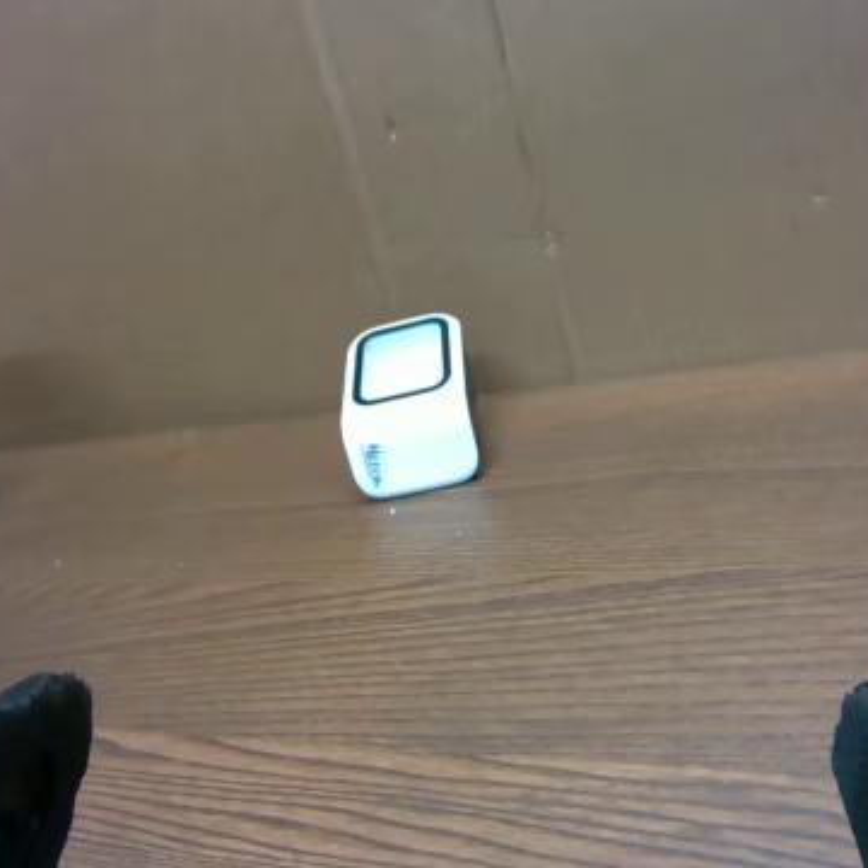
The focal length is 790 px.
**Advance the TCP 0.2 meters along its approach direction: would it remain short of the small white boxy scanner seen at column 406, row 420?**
yes

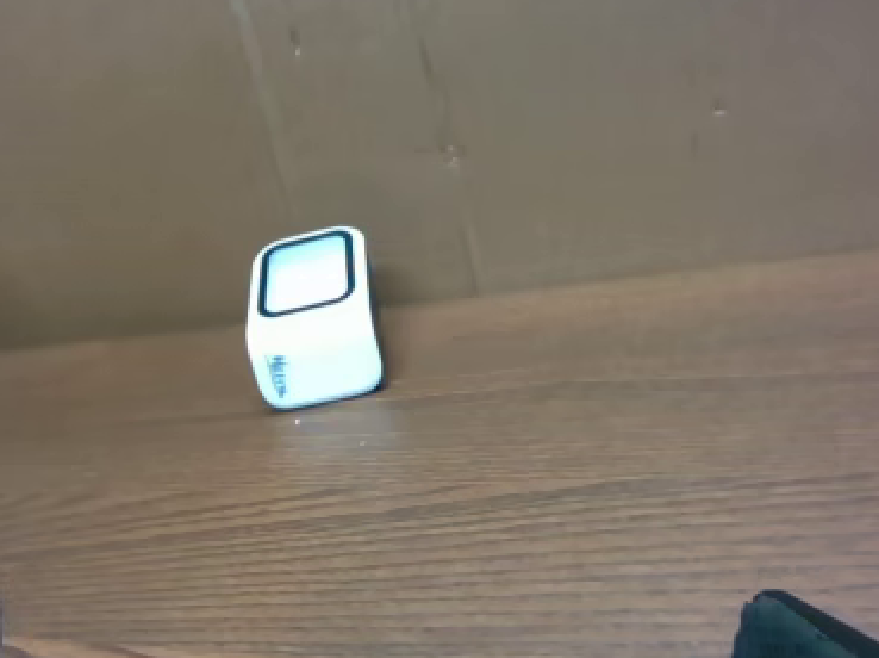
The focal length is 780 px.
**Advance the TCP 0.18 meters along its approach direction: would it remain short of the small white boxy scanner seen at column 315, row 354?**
yes

